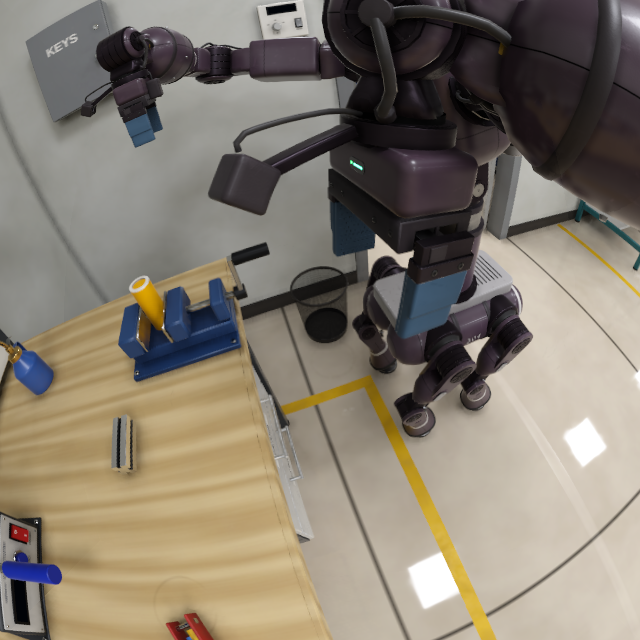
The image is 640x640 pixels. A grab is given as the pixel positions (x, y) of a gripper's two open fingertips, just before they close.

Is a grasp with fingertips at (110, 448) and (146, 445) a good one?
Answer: Yes

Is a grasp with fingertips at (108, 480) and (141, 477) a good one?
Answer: No

